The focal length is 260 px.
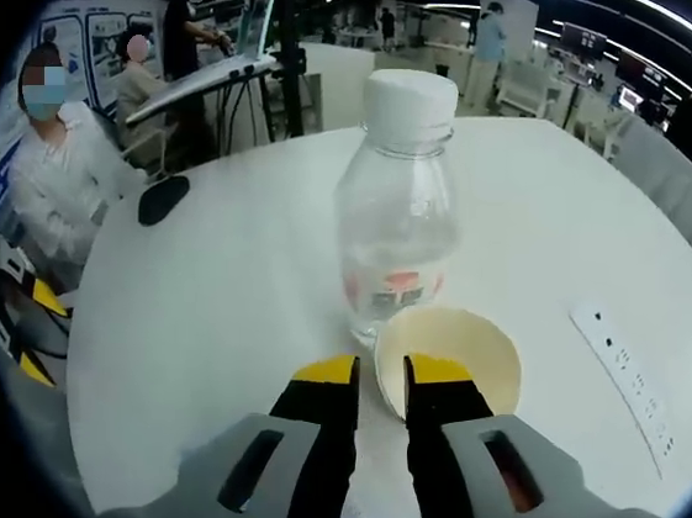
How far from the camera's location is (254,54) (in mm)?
309

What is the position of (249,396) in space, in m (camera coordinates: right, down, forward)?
(-0.075, 0.104, 0.168)

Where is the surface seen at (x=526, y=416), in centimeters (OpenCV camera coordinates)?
(13.2, 12.6, 13.8)

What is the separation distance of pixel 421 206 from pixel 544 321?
0.655 ft

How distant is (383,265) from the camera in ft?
0.346

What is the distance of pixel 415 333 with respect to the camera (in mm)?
127

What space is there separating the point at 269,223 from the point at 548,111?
9.748ft

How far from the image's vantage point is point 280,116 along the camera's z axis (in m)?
1.467

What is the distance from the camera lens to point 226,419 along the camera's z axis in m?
0.155

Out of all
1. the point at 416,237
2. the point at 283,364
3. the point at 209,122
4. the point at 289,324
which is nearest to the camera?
the point at 416,237

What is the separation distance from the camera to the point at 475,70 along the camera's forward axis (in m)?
2.411

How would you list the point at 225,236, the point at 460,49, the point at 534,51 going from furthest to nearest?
the point at 460,49 > the point at 534,51 > the point at 225,236

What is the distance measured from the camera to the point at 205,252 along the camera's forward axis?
26.0cm

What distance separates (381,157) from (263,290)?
0.180 meters

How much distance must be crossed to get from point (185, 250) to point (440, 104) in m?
0.296

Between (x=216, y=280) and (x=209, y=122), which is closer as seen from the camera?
(x=216, y=280)

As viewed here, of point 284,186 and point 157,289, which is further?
point 284,186

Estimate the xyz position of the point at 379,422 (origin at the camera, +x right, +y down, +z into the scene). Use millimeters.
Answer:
(19, 114, 154)

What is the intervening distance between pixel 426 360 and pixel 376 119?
91 mm

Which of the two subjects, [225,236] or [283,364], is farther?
[225,236]

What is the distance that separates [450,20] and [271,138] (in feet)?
12.176

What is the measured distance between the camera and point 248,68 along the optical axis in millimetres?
295

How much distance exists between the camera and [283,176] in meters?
0.343
